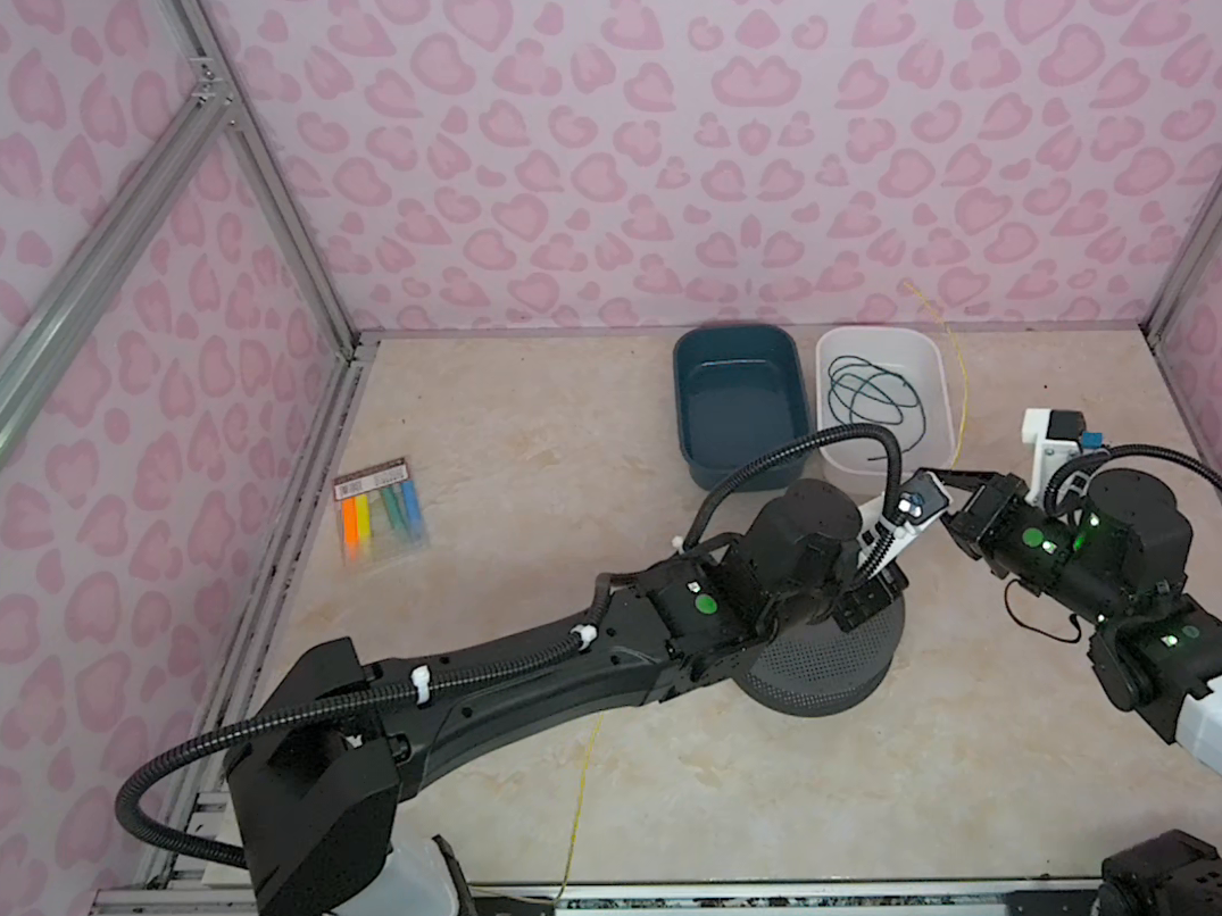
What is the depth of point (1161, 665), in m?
0.564
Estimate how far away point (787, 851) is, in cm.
80.0
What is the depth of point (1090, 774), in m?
0.845
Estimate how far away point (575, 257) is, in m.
1.168
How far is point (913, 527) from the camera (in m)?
0.625
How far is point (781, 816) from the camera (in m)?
0.820
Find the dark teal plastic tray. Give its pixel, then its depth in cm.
(745, 388), 117.1 cm
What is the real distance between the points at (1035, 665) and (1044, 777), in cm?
11.8
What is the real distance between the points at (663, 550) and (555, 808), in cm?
29.9
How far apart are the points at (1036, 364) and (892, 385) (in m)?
0.220
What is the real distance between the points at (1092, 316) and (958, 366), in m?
0.246
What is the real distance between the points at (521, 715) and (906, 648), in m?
0.552
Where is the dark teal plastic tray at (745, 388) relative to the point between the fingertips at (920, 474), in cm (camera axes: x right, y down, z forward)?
-14.1, -8.6, 40.1
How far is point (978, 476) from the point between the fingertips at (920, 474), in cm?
6.0
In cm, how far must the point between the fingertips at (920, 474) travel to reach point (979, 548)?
11.1
